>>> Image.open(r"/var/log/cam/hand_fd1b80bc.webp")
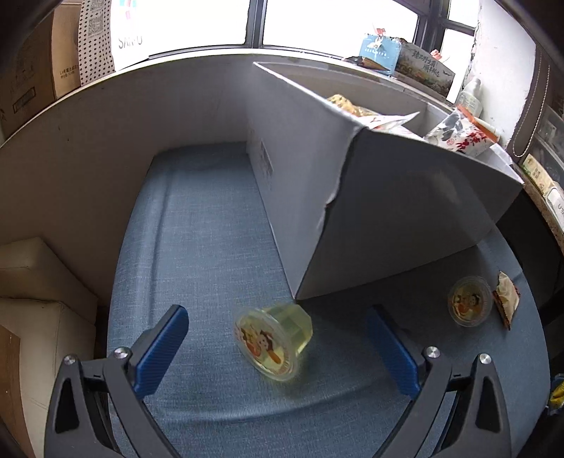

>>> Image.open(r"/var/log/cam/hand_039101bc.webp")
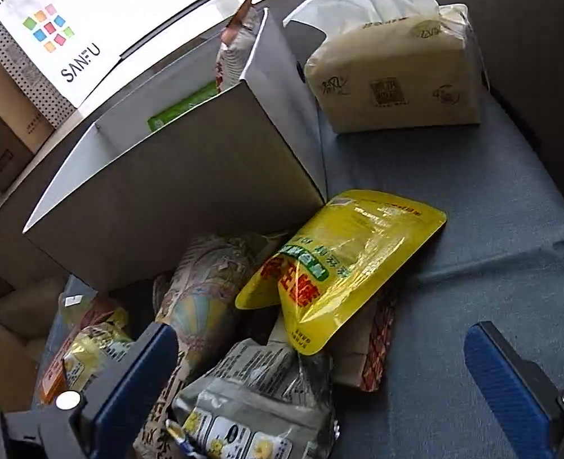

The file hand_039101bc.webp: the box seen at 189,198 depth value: 10 in
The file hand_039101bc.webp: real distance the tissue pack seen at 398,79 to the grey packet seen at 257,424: 10 in
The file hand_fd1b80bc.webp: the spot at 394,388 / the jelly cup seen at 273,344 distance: 4 in
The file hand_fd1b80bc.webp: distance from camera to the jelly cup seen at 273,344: 4 in
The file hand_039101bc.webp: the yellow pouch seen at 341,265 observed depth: 7 in
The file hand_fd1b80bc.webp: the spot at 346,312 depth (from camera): 6 in
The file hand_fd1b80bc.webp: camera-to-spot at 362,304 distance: 6 in
